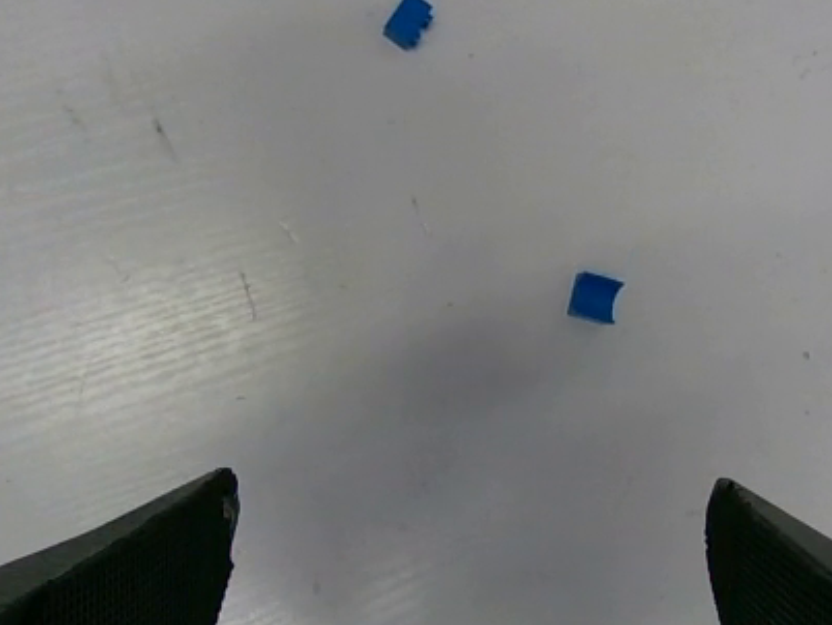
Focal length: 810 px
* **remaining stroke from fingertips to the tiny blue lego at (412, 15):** 191 millimeters
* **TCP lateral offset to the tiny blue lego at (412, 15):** left 26 millimeters
